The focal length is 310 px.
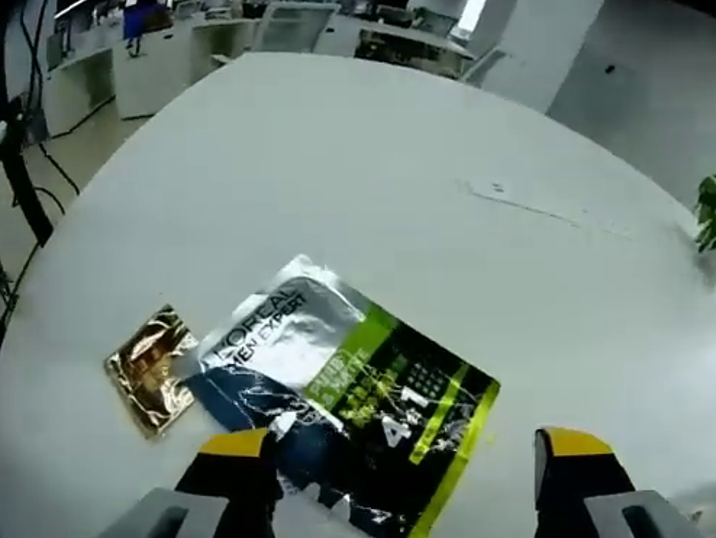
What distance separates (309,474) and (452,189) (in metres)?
0.292

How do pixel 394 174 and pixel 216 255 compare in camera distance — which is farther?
pixel 394 174

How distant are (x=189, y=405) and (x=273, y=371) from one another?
2.14 inches

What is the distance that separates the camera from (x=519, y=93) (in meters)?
2.207

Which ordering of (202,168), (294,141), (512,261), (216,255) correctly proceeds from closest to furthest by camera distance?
(216,255)
(512,261)
(202,168)
(294,141)

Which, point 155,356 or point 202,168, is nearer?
point 155,356

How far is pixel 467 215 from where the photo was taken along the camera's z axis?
284 millimetres

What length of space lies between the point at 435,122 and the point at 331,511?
498 mm

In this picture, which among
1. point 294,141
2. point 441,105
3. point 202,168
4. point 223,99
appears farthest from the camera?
point 441,105

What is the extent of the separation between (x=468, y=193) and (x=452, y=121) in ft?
0.760

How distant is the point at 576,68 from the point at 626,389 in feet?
12.284

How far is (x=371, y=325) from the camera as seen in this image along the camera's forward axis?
0.187m

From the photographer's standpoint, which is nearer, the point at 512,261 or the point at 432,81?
the point at 512,261

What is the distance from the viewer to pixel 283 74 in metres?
0.514

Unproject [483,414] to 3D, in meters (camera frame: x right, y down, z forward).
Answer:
(0.073, 0.087, 0.158)

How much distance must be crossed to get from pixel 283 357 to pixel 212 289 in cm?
7.1

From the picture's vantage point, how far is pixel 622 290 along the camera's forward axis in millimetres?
262

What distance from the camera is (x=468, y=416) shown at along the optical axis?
0.155 metres

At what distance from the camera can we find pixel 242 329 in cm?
17.4

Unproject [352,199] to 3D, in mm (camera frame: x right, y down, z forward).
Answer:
(-5, -62, 269)

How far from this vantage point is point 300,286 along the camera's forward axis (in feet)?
0.658

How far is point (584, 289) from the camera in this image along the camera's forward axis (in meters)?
0.248

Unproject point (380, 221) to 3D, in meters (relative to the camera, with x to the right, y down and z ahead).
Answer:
(0.018, -0.040, 0.255)
